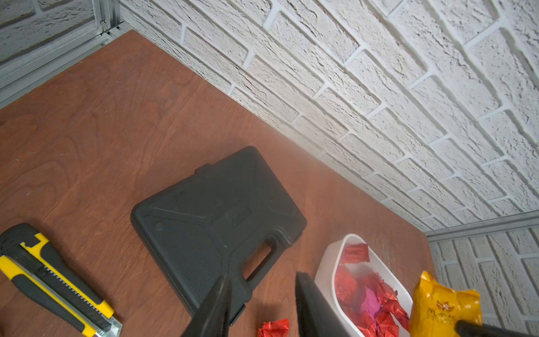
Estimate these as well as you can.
Toward the black tool case seen at (203, 225): must the yellow tea bag seen at (442, 305) shift left or right in the frame?
Left.

The black tool case seen at (203, 225) doesn't move. Which direction in the frame, up or down, does the yellow tea bag seen at (442, 305) have to travel to reach it?
Up.

Would the gripper, opening to 100 mm, be too small for the black tool case seen at (203, 225)? True or false?
True.

